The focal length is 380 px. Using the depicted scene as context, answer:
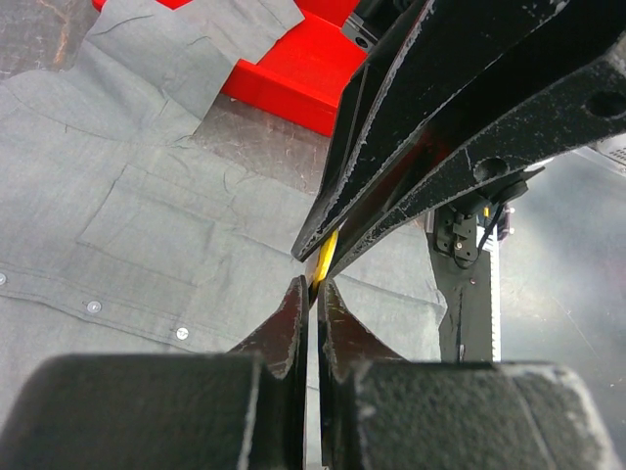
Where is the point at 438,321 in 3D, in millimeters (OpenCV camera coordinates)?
(158, 112, 504)

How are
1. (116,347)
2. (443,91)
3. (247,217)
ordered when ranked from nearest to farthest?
(443,91)
(116,347)
(247,217)

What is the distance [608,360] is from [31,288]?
0.772 metres

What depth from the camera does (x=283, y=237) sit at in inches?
18.83

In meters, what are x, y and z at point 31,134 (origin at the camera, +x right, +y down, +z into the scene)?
(-0.321, -0.114, 0.425)

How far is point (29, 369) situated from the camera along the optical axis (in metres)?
0.340

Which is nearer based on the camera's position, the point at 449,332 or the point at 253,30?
the point at 449,332

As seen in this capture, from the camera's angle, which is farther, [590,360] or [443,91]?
[590,360]

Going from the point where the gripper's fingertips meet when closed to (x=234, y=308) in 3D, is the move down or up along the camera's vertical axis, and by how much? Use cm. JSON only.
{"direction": "down", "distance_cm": 6.1}

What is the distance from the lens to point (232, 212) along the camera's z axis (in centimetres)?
46.9

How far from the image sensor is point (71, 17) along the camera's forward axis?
0.511 meters

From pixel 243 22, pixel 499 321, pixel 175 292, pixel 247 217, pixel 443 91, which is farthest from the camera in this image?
pixel 243 22

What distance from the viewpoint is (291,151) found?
544mm

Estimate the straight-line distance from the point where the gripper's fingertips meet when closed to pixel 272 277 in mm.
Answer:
310

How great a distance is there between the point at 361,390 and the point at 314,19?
76.0 cm

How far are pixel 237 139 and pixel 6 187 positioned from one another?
0.856 ft

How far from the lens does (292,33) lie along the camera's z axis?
645 mm

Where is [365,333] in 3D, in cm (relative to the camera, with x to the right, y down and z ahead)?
(1.1, 2.3, 9.2)

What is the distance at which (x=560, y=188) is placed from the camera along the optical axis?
730 mm

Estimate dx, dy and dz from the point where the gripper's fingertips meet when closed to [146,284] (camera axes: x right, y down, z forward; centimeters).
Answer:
(-18.0, 3.2, 25.4)

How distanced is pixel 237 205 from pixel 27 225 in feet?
0.710

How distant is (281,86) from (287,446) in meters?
0.487

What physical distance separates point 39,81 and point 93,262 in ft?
0.793

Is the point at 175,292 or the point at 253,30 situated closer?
the point at 175,292

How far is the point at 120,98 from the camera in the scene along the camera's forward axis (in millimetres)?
471

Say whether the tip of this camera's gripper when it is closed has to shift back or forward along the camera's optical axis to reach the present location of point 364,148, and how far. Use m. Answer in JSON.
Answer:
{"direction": "back", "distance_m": 0.034}

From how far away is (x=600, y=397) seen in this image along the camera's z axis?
55.2 cm
